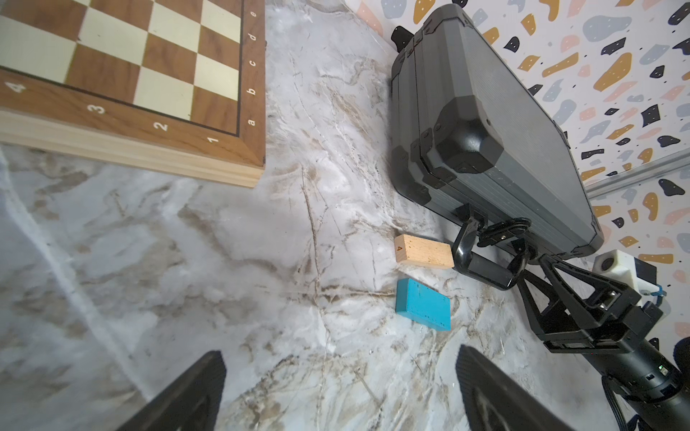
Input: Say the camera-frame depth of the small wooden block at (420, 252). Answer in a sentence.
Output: From the viewpoint of this photo, the small wooden block at (420, 252) is 243 mm away.
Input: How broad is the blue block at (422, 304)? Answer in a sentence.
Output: The real width of the blue block at (422, 304) is roughly 33 mm.
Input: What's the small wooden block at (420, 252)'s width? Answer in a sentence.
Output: To fit around the small wooden block at (420, 252), the fingers should spread 28 mm.
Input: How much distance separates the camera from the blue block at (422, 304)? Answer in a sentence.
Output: The estimated depth of the blue block at (422, 304) from the camera is 221 mm.
